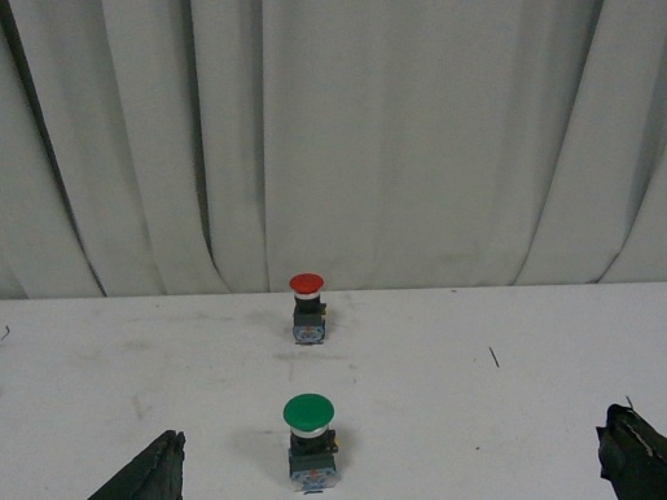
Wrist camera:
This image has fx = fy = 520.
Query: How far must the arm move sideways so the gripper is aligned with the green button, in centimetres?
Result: Left: 2.6 cm
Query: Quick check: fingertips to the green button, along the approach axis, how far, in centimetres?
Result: 24.2 cm
